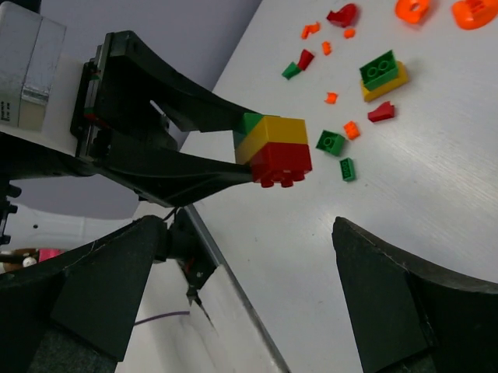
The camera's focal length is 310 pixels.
- What is the remaining forward travel for the fingers to reach the red brick at (282, 163), in centimeters?
- 5.7 cm
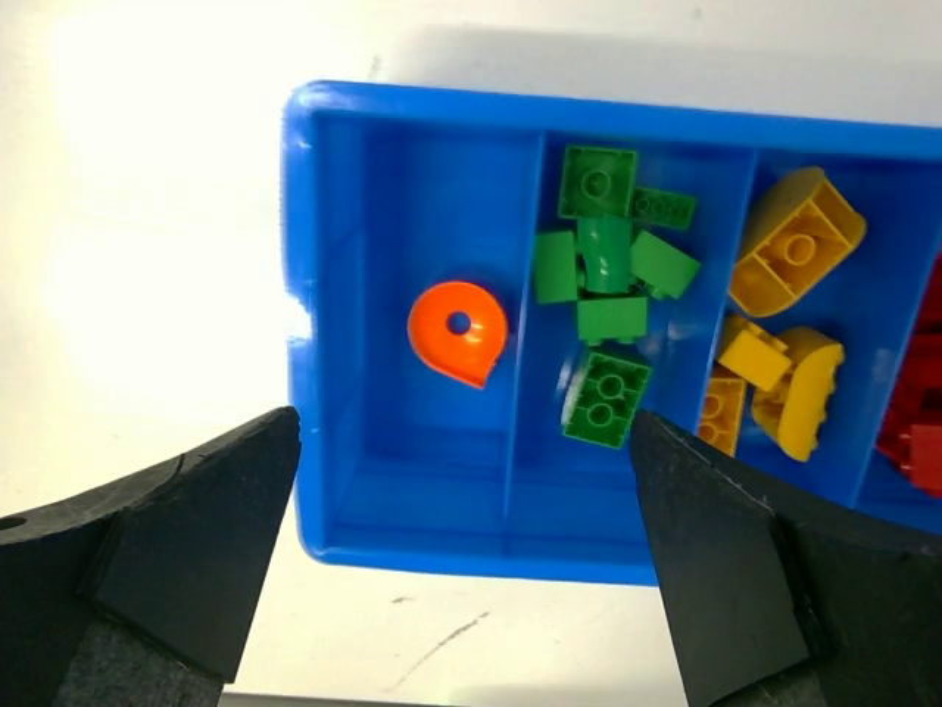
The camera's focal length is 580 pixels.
- What is the remaining forward travel for the fingers to reach the blue bin at (442, 103), in centimeters?
- 10.6 cm
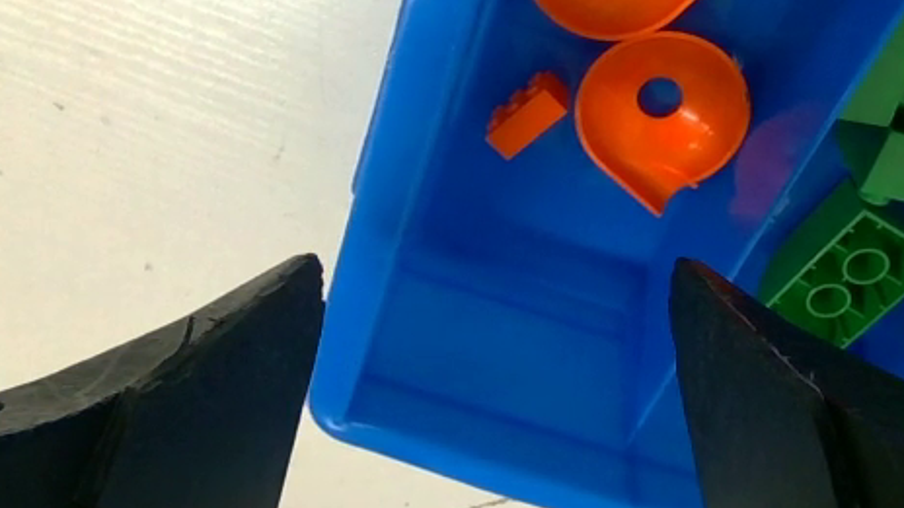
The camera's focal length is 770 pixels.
- What is the remaining forward travel for the fingers to reach the small orange lego, in centimeters?
- 7.4 cm
